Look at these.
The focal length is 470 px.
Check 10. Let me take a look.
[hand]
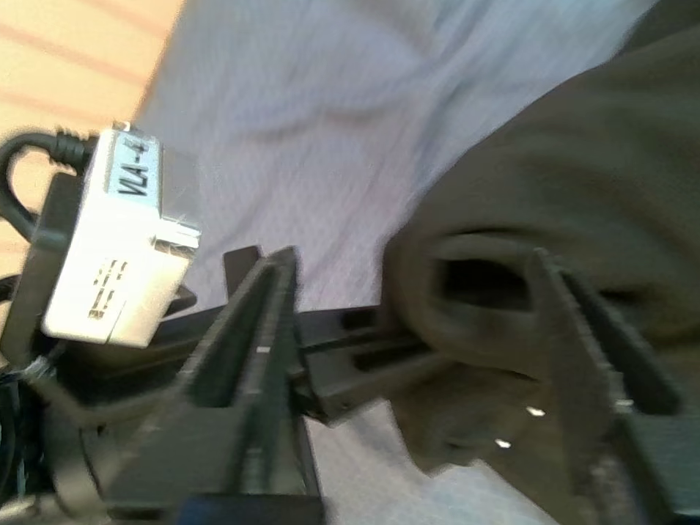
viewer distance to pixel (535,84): 0.232 meters
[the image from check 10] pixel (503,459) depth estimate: 0.241 meters
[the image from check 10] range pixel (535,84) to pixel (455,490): 0.219 meters
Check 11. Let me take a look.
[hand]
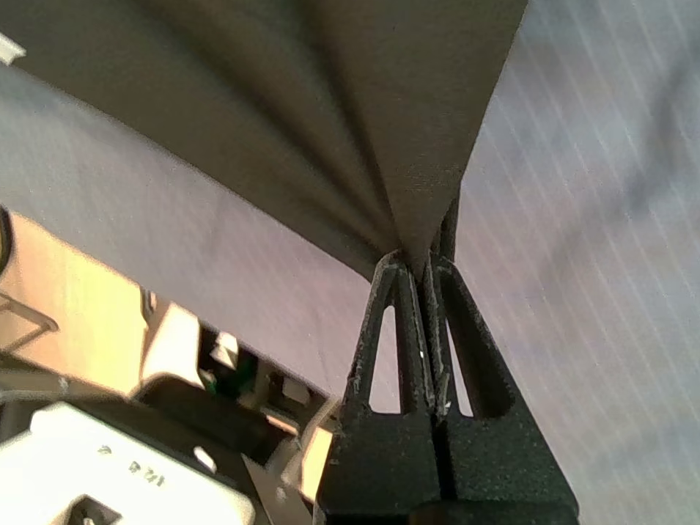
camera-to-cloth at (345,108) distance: 0.134 meters
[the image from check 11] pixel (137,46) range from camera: 0.150 meters
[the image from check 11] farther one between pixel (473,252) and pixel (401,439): pixel (473,252)
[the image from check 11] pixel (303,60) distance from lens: 0.134 meters
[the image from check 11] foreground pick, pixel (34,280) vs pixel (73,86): pixel (73,86)
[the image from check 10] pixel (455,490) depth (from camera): 0.256 meters
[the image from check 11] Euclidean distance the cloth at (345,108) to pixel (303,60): 0.018 meters
